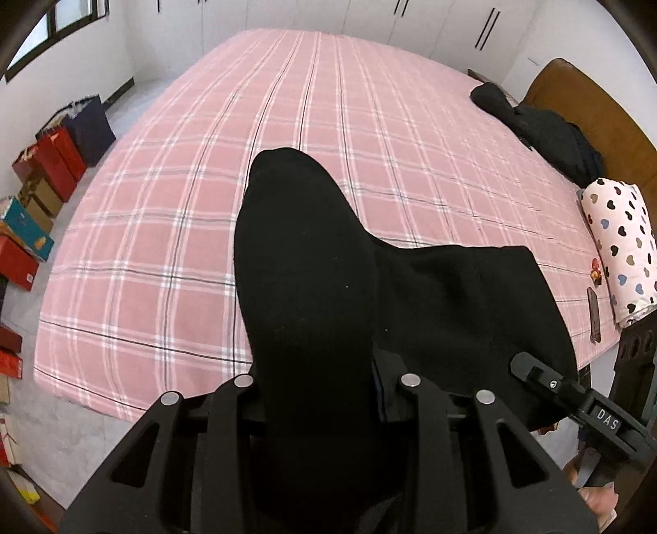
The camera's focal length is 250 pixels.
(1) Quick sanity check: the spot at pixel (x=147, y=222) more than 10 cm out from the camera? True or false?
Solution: true
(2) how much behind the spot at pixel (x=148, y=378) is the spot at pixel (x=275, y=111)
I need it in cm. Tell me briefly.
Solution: by 23.3 cm
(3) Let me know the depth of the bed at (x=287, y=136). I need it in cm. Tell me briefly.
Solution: Estimated at 40.1 cm.
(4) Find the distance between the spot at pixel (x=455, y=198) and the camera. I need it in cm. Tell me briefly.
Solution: The depth is 40.9 cm.
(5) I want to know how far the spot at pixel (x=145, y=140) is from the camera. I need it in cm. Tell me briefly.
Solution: That's 35.1 cm.
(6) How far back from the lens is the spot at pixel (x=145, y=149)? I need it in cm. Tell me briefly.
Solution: 34.1 cm, roughly.
